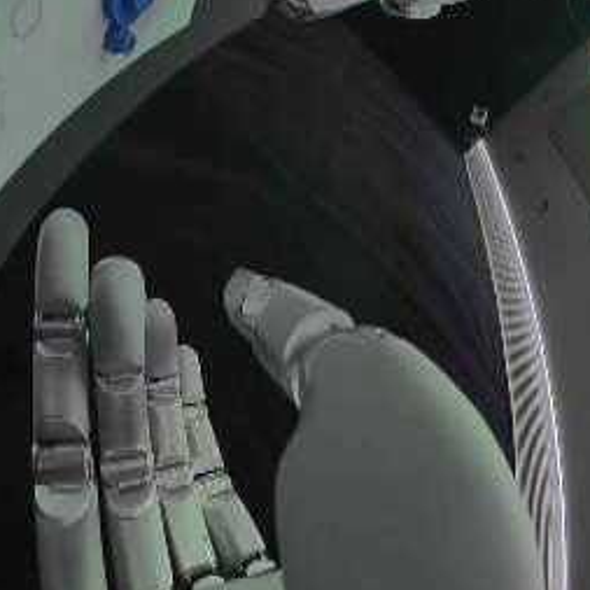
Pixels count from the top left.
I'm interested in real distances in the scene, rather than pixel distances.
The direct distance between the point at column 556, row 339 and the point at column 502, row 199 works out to 1.183 m.
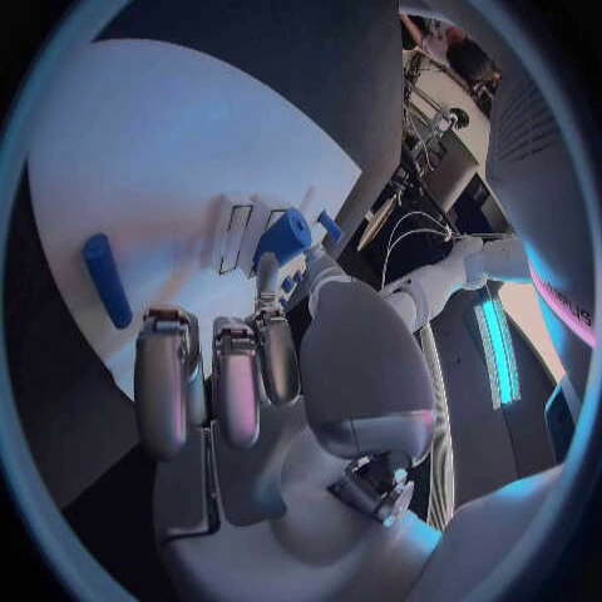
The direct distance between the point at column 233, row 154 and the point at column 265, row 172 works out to 0.034 m.
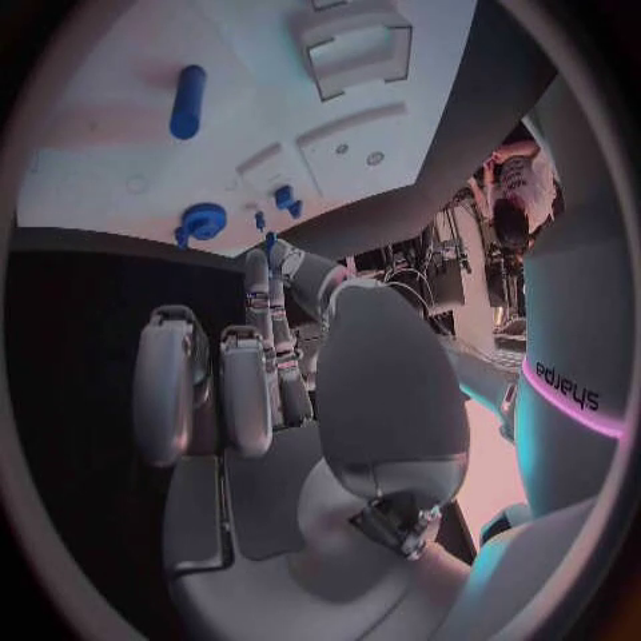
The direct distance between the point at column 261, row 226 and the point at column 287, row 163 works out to 0.082 m.
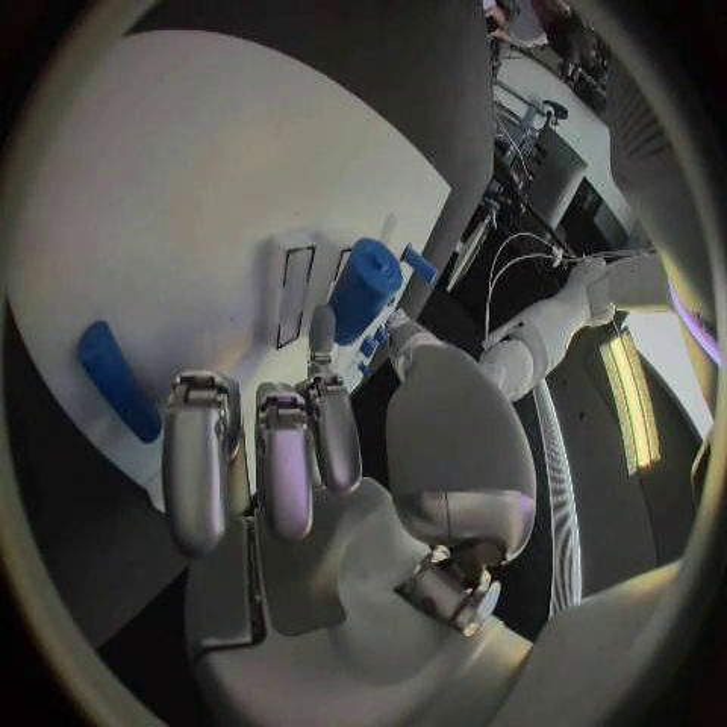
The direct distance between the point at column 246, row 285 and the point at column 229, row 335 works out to 0.025 m.
